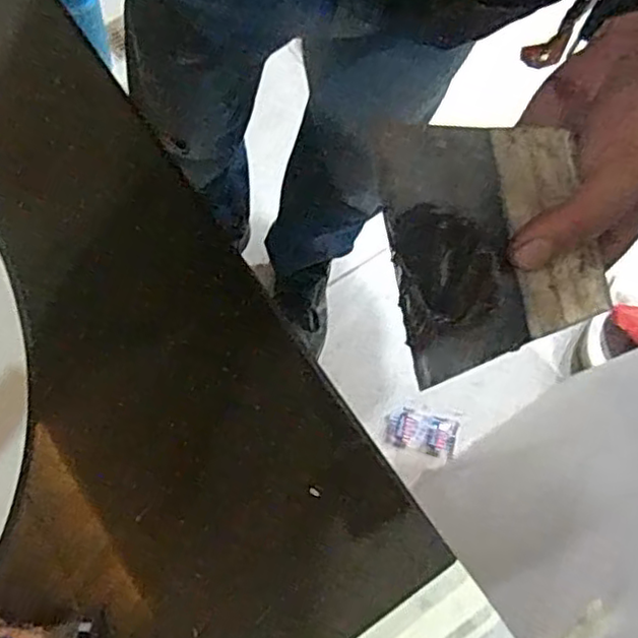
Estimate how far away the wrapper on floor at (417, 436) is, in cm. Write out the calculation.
Endpoints: (385, 422), (456, 441)
Real size: about 13.5 cm
Apparent size = sqrt((456 - 385)^2 + (441 - 422)^2) = 73 px
Focal length: about 660 px
Depth = focal length * real size / apparent size = 660 * 13.5 / 73 = 122.1 cm
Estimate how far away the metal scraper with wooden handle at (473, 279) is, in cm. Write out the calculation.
Endpoints: (392, 128), (453, 378)
Real size: about 11.1 cm
Apparent size = sqrt((453 - 392)^2 + (378 - 128)^2) = 257 px
Depth = focal length * real size / apparent size = 660 * 11.1 / 257 = 28.5 cm
